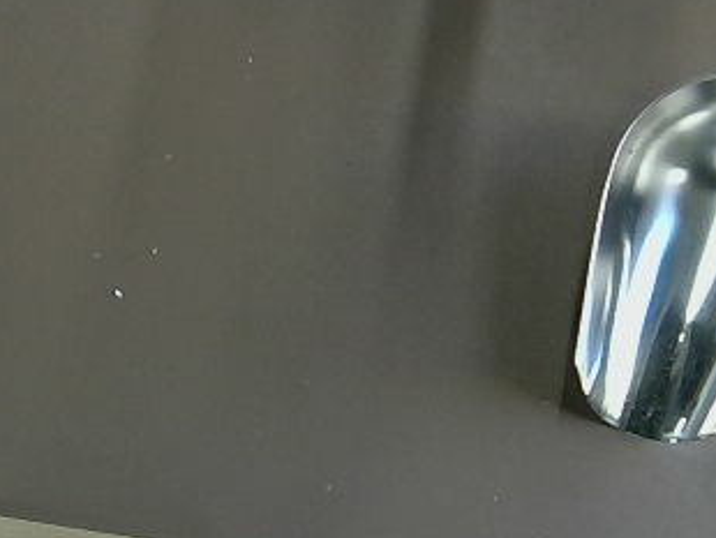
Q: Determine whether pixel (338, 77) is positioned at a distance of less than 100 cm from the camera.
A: yes
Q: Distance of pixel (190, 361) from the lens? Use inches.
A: 17.1 in
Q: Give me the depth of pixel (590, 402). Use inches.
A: 16.9 in
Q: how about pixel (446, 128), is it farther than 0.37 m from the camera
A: yes
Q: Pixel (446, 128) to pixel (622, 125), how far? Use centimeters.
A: 7.6 cm
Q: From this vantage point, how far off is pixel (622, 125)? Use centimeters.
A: 46.5 cm
